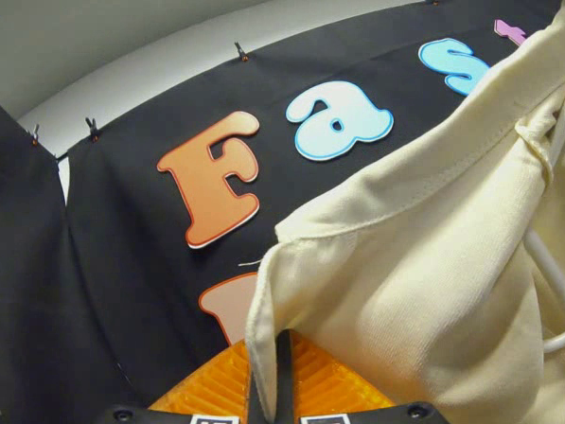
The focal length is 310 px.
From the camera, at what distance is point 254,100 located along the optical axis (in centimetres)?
77.1

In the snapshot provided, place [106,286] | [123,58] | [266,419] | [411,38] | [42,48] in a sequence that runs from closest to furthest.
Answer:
[266,419] < [106,286] < [411,38] < [42,48] < [123,58]

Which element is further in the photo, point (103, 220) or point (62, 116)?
point (62, 116)

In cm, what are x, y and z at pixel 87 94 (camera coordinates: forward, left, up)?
(127.9, 105.9, 71.2)

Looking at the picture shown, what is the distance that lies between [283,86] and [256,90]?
0.081m

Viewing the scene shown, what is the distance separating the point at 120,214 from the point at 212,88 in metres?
0.508

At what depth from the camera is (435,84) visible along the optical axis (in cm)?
62.7

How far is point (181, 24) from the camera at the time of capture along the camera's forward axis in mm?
1466

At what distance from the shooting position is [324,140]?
650 millimetres

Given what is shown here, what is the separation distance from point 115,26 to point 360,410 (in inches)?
77.77

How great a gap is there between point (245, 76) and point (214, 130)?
25.0cm

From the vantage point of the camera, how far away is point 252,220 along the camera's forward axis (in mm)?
611

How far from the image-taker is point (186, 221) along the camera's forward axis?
65.5 cm

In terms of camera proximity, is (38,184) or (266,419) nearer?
(266,419)

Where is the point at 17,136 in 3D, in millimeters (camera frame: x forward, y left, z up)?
(622, 797, 241)

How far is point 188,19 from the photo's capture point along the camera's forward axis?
1.459 metres

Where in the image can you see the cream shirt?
[470, 274]

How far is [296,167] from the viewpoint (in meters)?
0.639
